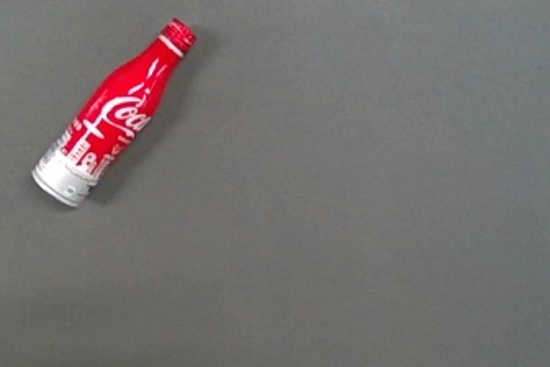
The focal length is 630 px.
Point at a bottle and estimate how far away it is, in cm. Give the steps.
Position in the image: (121, 107)
Edge pixels: (50, 192), (187, 28)
Apparent size = sqrt((187 - 50)^2 + (192 - 28)^2) = 214 px
Actual size ≈ 18.8 cm
Distance = focal length * actual size / apparent size = 630 * 18.8 / 214 = 55.3 cm
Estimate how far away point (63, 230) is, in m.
0.61
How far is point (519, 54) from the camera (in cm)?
58.1
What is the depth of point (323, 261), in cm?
62.2
